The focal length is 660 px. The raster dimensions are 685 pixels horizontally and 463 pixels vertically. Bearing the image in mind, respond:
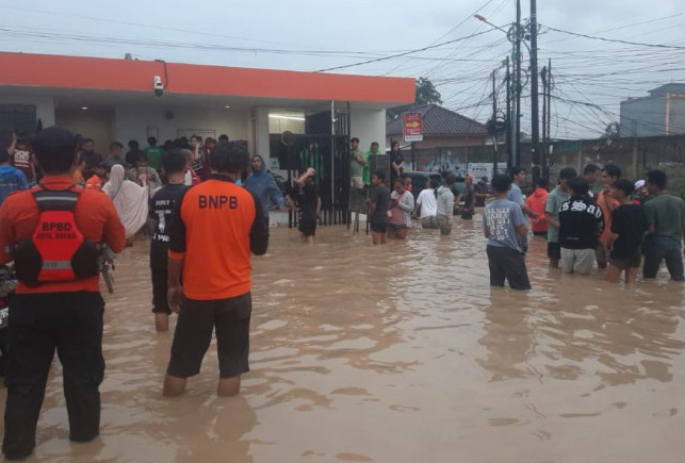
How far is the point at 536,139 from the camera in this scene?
80.2 feet

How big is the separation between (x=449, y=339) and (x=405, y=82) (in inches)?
476

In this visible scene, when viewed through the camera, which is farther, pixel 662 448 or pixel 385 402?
pixel 385 402

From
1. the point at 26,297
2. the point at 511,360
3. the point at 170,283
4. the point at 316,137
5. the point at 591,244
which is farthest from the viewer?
the point at 316,137

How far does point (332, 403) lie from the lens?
14.8ft

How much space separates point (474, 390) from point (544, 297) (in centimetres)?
351

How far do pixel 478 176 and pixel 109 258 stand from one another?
95.0 ft

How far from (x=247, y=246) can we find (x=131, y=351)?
2089mm

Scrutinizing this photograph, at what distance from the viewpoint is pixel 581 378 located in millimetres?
5001

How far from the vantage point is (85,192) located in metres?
3.73

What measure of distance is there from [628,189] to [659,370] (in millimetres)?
3971

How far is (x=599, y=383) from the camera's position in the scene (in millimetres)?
4880

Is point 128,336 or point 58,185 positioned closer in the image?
point 58,185

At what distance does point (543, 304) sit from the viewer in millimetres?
7525

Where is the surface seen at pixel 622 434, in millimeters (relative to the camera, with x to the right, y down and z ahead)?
(1692, 1228, 3986)

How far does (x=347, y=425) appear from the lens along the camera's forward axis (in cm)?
415

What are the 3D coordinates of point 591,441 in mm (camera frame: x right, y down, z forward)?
(1469, 1236, 3891)

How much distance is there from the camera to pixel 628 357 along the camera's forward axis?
555cm

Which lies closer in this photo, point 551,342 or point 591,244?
point 551,342

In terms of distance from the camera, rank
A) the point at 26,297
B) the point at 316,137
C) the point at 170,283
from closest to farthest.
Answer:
the point at 26,297, the point at 170,283, the point at 316,137

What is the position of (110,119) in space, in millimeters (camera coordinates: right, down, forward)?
(-6271, -3022, 17707)

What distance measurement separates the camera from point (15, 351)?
364 cm

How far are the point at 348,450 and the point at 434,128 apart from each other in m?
43.3
